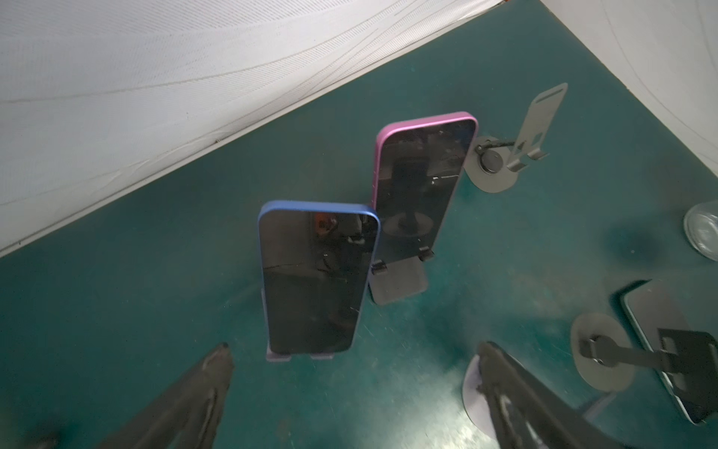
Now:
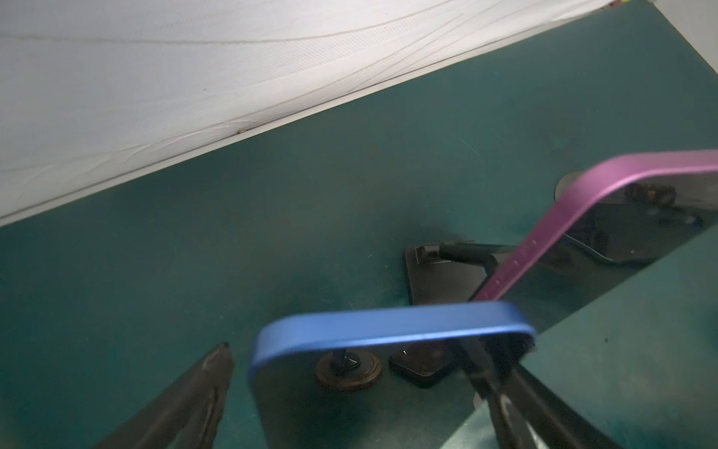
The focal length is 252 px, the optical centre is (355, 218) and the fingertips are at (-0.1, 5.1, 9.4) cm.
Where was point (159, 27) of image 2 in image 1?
[153, 77]
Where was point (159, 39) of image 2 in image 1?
[153, 84]
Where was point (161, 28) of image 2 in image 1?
[154, 77]
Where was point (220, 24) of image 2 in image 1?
[194, 68]
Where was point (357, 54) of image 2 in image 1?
[300, 70]
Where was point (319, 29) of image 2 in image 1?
[266, 58]
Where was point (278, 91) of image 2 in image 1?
[243, 106]
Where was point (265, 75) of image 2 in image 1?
[231, 96]
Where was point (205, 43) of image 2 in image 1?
[184, 82]
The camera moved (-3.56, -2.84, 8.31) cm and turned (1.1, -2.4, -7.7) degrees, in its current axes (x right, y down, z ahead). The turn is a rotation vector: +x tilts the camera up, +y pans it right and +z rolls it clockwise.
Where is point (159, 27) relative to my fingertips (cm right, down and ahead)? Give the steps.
In image 1: (153, 77)
Lens distortion: small
With the camera's turn undone = (153, 77) rotated by (-1.1, 2.4, 7.7) degrees = (191, 63)
Disparity in y = 63 − 27 = 36 px
Pixels from centre = 63 − 218 = -155 px
Depth = (focal length × move down − pixels from centre × move ahead) / disparity = (252 × (-2.84) − (-155) × 8.31) / 36 = (-715.68 − (-1288.05)) / 36 = 572.37 / 36 = 15.9 cm
Right of the camera ≈ -12.4 cm
Down from the camera ≈ -11.3 cm
From the fingertips = (right, down, depth) − fingertips = (-12.4, -11.3, 15.9) − (-0.1, 5.1, 9.4) = (-12.3, -16.4, 6.5) cm
Would closing now pinch that exact spot? no
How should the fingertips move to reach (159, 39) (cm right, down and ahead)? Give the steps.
In image 1: (153, 84)
Lens distortion: small
With the camera's turn undone = (153, 84) rotated by (-1.1, 2.4, 7.7) degrees = (190, 70)
Disparity in x = 190 − 159 = 31 px
Pixels from centre = 190 − 355 = -165 px
Depth = (focal length × move right − pixels from centre × move ahead) / disparity = (252 × (-3.56) − (-165) × 8.31) / 31 = (-897.12 − (-1371.15)) / 31 = 474.03 / 31 = 15.3 cm
Right of the camera ≈ -11.9 cm
Down from the camera ≈ -10.2 cm
From the fingertips = (right, down, depth) − fingertips = (-11.9, -10.2, 15.3) − (-0.1, 5.1, 9.4) = (-11.8, -15.3, 5.9) cm
Would closing now pinch that exact spot? no
